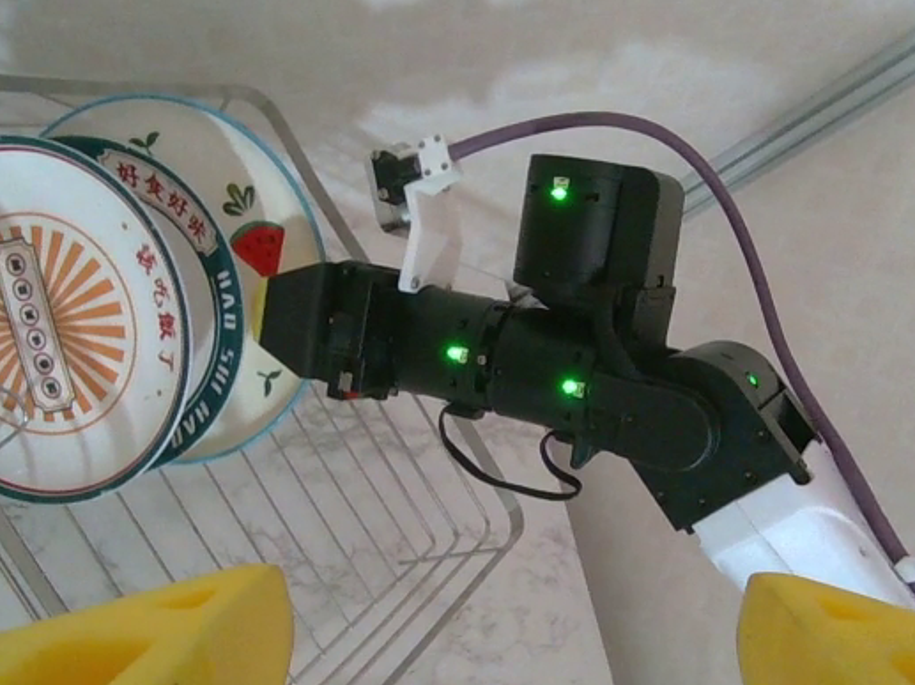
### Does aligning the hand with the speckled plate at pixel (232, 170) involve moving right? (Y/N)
N

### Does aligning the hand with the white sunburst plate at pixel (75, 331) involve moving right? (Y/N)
N

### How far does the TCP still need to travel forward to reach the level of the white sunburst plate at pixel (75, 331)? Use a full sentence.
Only counting the approach direction, the white sunburst plate at pixel (75, 331) is forward of the fingertip plane by 244 millimeters.

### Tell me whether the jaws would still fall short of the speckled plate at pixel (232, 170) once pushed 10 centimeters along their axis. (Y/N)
Y

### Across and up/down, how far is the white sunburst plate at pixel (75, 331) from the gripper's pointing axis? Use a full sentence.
To center the white sunburst plate at pixel (75, 331) on the tool axis, the gripper moves 226 millimeters left and 73 millimeters down.

